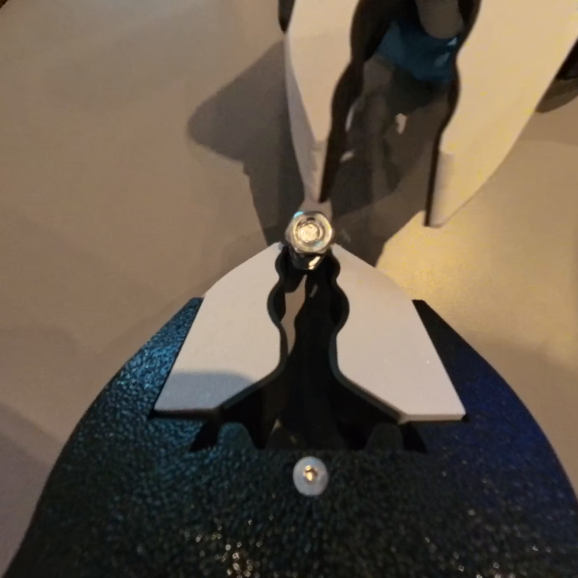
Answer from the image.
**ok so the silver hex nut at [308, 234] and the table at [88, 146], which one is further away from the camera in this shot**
The table is the more distant one.

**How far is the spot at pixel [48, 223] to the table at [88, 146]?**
They're about 4.8cm apart.

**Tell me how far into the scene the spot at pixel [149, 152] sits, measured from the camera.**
16.4cm from the camera.

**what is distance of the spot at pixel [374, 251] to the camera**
About 14.7cm from the camera.

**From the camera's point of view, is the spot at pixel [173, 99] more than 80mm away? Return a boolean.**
True

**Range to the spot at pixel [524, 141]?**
I'd say 15.0cm.

